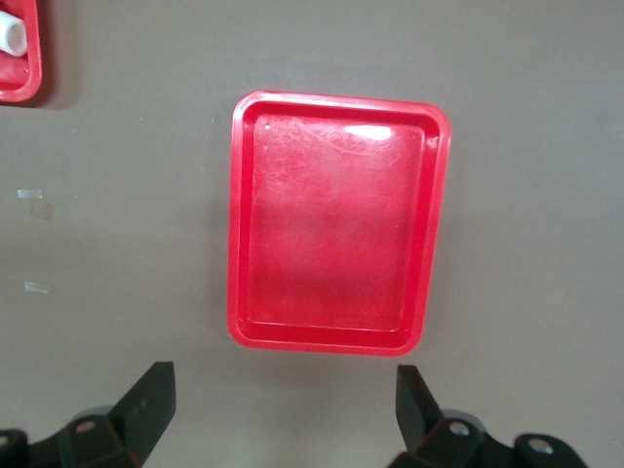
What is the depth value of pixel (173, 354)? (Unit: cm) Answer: That's 54.8 centimeters.
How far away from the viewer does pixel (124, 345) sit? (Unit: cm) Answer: About 54.5 centimeters.
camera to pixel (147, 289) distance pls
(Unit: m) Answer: I'd estimate 0.527 meters.
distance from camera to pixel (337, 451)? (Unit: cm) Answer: The depth is 58.5 centimeters.
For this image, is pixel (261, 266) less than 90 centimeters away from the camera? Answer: Yes.
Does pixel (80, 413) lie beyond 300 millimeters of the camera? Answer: Yes.
